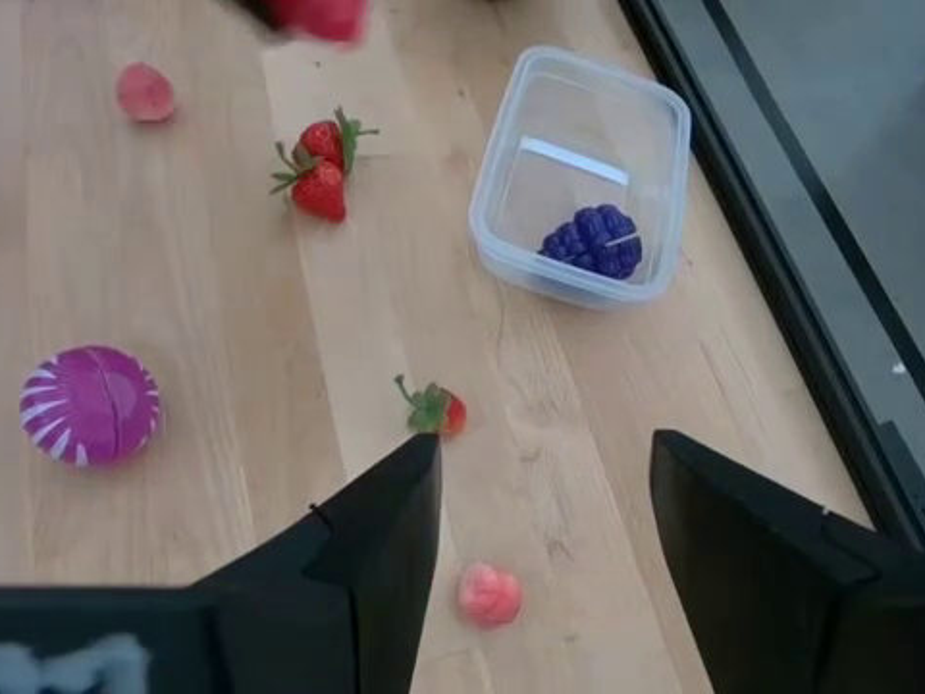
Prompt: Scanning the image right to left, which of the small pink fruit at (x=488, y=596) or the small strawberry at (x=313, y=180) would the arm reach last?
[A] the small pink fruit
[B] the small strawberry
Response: B

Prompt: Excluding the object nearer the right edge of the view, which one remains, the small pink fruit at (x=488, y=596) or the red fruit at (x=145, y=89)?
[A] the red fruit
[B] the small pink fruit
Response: A

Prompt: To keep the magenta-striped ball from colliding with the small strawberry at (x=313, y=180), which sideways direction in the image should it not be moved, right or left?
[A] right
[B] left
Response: A

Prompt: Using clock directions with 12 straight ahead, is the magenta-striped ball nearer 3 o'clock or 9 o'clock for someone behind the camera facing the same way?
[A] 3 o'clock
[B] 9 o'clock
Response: B

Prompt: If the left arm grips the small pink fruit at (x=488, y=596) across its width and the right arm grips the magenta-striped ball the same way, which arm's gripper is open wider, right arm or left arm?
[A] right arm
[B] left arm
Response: A

